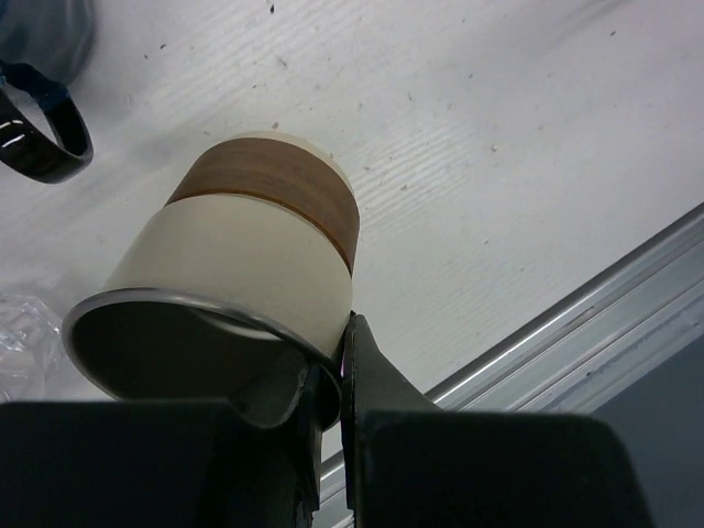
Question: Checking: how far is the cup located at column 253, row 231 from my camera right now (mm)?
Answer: 113 mm.

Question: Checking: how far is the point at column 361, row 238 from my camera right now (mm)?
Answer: 242 mm.

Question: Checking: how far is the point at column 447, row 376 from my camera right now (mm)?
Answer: 284 mm.

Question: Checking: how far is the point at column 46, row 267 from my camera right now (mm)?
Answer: 208 mm.

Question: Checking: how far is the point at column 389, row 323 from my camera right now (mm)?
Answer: 262 mm.

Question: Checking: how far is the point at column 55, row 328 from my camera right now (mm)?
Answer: 217 mm.

